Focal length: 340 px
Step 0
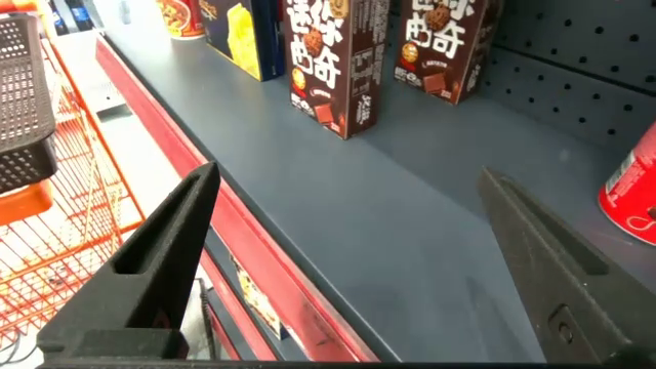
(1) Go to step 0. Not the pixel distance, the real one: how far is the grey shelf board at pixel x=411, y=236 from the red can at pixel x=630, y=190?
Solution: 16 cm.
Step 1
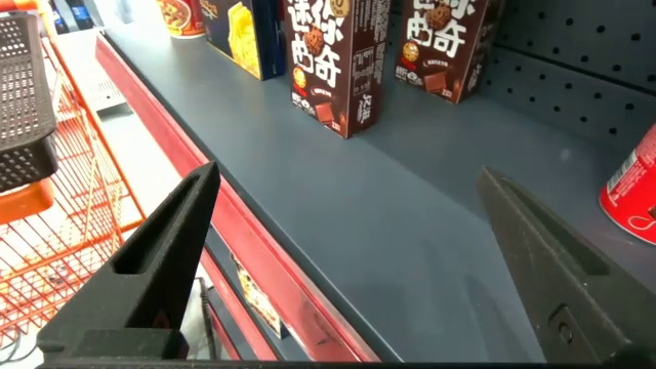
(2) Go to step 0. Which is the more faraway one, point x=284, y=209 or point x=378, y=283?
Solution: Point x=284, y=209.
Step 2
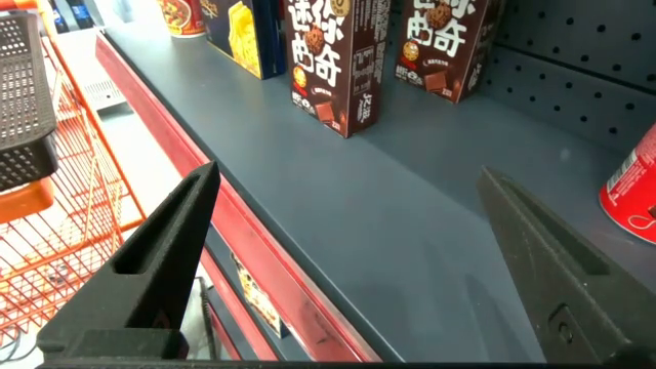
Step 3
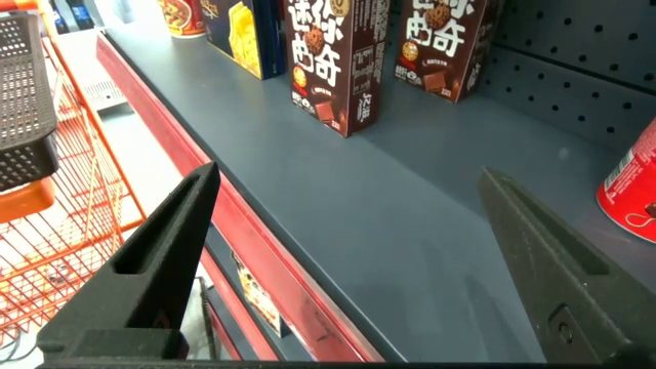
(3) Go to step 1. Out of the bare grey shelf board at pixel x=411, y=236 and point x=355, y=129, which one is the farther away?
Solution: Point x=355, y=129.
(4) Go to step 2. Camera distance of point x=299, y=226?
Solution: 27 cm.
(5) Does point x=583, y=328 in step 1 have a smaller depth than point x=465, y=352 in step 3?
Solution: Yes.
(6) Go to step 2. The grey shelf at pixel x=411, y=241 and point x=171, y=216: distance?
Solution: 20 cm.
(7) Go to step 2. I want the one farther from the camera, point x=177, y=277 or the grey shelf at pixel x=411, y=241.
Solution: The grey shelf at pixel x=411, y=241.
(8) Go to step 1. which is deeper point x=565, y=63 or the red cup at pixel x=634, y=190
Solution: Point x=565, y=63.
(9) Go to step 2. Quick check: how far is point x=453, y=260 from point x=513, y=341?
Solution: 6 cm.
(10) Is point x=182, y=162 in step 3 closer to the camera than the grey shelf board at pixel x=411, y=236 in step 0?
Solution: No.
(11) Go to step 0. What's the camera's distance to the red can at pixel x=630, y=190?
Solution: 25 cm.
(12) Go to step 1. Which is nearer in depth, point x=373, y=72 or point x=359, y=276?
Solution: Point x=359, y=276.
